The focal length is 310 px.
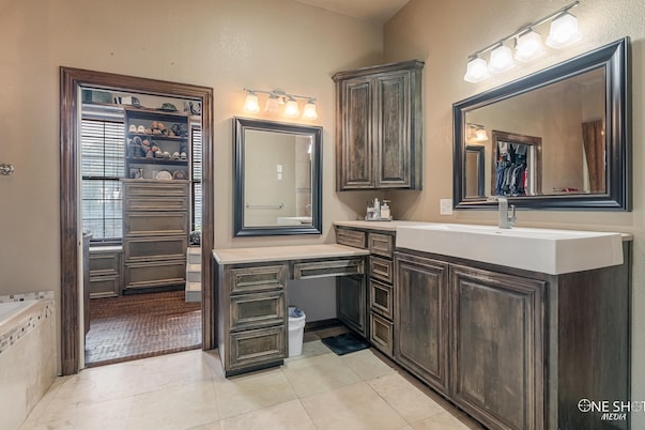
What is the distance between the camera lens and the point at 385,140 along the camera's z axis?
279 cm

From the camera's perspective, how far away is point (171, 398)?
1911mm

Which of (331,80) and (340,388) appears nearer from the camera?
(340,388)

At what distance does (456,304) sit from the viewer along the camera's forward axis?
1735mm

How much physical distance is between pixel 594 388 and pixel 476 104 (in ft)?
5.88

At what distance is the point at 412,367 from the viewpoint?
2.08 metres

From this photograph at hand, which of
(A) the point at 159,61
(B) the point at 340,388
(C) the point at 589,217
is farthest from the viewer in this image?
(A) the point at 159,61

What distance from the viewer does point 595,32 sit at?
5.20 ft

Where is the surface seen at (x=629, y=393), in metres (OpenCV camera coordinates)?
(1.49, 0.87, 1.52)

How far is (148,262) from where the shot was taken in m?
4.15

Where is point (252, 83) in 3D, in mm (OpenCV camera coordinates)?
(-608, -1149, 2684)

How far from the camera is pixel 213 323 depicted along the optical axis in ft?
8.45

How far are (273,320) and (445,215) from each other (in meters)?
1.58

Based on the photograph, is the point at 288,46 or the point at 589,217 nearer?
the point at 589,217

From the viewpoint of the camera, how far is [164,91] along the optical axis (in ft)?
7.84

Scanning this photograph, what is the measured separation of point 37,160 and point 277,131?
172 cm

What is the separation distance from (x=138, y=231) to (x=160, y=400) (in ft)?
9.30

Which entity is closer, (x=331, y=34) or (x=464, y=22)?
(x=464, y=22)

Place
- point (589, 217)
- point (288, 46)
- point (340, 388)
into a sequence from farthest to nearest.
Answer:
point (288, 46) → point (340, 388) → point (589, 217)

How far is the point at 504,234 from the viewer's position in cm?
145

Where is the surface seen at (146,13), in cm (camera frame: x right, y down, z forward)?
(-134, -154, 233)

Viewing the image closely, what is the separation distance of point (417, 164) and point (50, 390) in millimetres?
3094

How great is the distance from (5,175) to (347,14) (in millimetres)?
3069
